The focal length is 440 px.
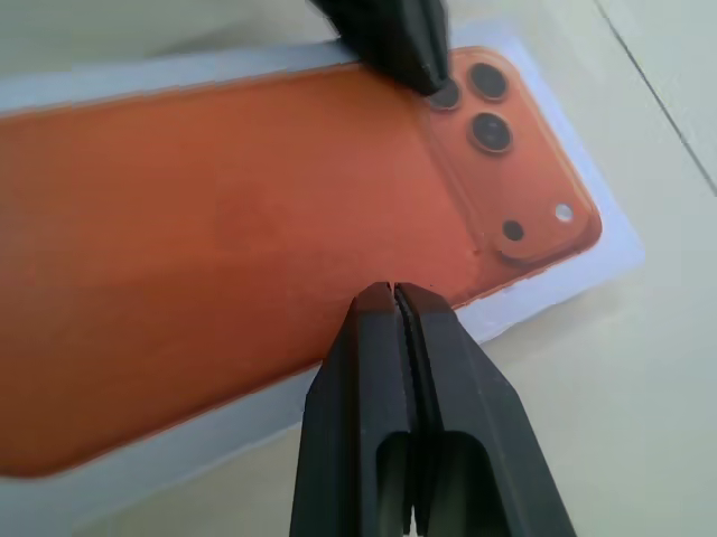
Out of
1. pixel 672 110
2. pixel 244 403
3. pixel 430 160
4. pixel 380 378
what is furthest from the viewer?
pixel 672 110

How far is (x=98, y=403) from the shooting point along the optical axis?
0.084 metres

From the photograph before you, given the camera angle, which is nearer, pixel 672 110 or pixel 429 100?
pixel 429 100

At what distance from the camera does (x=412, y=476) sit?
0.204 ft

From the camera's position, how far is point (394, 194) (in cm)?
11.9

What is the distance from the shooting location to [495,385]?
6.6 cm

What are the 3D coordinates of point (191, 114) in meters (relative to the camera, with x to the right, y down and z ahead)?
(-0.040, -0.038, 0.110)

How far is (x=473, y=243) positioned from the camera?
122 millimetres

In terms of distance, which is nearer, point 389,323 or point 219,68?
point 389,323

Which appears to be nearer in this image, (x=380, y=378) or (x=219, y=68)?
(x=380, y=378)

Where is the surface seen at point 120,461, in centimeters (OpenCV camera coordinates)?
(-4.4, 3.7, 8.2)

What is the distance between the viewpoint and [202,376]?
3.52 inches

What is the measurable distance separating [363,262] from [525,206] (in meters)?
0.062

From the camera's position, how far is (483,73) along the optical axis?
0.491ft

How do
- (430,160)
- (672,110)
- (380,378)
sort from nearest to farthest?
(380,378) → (430,160) → (672,110)

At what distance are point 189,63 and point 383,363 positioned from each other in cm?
9.7

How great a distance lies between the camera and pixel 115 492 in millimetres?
80

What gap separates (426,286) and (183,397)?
0.202ft

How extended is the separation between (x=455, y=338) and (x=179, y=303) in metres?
0.057

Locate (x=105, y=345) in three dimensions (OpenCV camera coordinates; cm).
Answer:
(-4.9, 1.6, 8.8)

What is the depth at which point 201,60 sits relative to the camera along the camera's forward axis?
11.8cm

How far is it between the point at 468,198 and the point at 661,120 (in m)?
0.164

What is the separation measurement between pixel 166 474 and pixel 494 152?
125 millimetres
